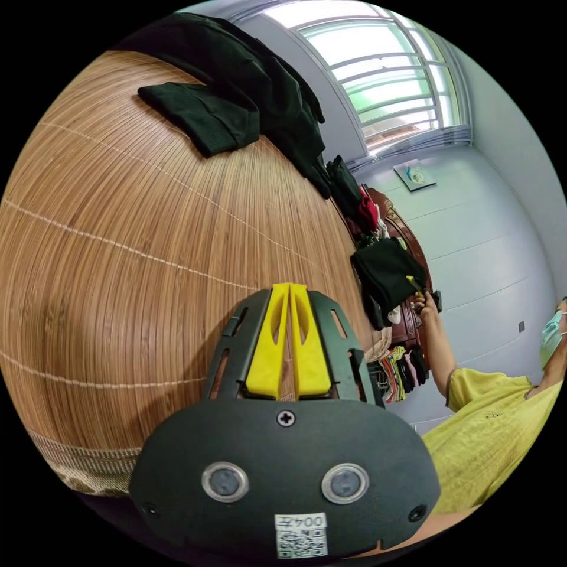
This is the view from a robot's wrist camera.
- the spot at [396, 182] camera depth: 176 centimetres
- nearer of the spot at [299, 147] and the spot at [232, 272]: the spot at [232, 272]
- the spot at [176, 276] distance from lens: 9 centimetres
- sensor-to-spot at [315, 234] distance: 37 centimetres
- the spot at [320, 362] depth value: 7 centimetres
- Distance (the spot at [176, 276], the spot at [315, 234]): 32 centimetres
- the spot at [265, 269]–the spot at [396, 182] distance: 267 centimetres
- distance camera to the spot at [265, 269]: 18 centimetres
